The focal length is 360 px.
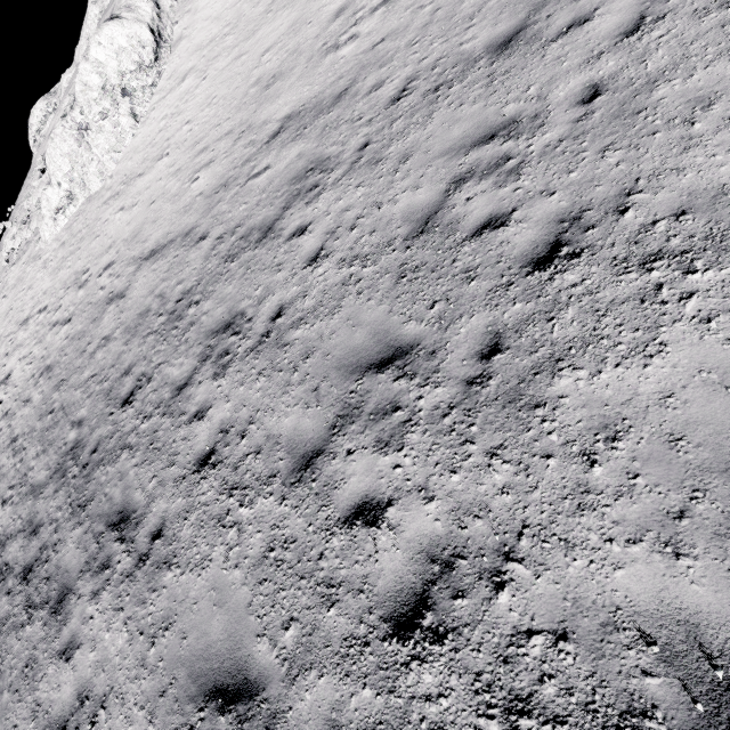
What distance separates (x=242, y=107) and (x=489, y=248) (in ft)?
38.9

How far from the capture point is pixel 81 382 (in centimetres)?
1109

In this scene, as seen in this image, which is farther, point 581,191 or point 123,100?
point 123,100

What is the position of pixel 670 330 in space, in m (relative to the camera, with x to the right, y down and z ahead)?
(2.78, -0.32, 3.32)

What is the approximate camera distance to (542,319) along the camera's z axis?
399cm

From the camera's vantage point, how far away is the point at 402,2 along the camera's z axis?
31.1 feet

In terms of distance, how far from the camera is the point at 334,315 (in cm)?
594

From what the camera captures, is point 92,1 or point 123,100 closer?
point 123,100

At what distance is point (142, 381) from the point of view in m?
8.67

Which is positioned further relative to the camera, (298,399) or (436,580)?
(298,399)

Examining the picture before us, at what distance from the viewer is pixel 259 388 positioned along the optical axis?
610 cm

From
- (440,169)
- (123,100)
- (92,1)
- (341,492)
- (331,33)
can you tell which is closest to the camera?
(341,492)

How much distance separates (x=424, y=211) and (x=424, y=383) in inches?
122

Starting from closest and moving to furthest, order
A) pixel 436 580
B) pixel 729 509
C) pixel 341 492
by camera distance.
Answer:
pixel 729 509
pixel 436 580
pixel 341 492

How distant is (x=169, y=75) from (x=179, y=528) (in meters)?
20.2

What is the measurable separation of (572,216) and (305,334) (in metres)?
4.11

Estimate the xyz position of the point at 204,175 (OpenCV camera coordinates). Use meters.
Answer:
(-5.26, -6.23, 11.98)

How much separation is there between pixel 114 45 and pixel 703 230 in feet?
71.0

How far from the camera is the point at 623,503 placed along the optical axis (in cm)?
292

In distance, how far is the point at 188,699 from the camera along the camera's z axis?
4.19m

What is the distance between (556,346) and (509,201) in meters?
2.45

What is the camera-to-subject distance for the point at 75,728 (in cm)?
499

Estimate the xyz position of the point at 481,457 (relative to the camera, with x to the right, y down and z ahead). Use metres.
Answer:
(1.17, 0.93, 3.65)
